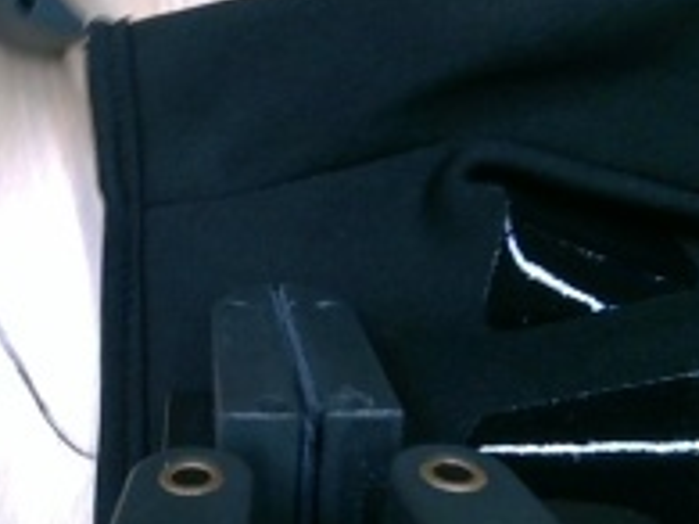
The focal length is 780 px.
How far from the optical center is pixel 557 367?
0.100 m

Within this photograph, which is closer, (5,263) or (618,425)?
(618,425)

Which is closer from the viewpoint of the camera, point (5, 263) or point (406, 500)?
point (406, 500)

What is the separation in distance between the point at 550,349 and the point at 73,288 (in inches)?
2.69

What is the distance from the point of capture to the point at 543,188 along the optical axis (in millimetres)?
111

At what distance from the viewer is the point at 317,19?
123 mm

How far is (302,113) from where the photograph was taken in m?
0.118

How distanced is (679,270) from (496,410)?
0.029m

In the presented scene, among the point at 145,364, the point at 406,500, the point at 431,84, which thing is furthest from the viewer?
the point at 431,84

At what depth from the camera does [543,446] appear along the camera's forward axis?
9.6 cm

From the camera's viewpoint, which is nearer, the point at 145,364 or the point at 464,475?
the point at 464,475

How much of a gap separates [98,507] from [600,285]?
0.239 feet

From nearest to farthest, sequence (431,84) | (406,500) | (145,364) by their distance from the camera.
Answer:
(406,500) < (145,364) < (431,84)

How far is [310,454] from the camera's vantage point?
78 mm

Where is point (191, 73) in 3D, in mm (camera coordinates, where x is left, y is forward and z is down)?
(25, 122, -30)

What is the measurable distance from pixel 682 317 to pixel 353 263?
0.040 m

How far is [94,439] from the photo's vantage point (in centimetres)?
10.5

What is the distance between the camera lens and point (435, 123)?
4.61 inches

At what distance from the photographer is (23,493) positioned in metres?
0.107

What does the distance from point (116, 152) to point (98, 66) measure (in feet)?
0.064

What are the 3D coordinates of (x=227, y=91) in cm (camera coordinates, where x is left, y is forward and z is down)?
(1.9, 12.0, -2.6)

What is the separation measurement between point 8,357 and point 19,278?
1.3 cm

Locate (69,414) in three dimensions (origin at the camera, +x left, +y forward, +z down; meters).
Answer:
(0.041, 0.109, 0.022)
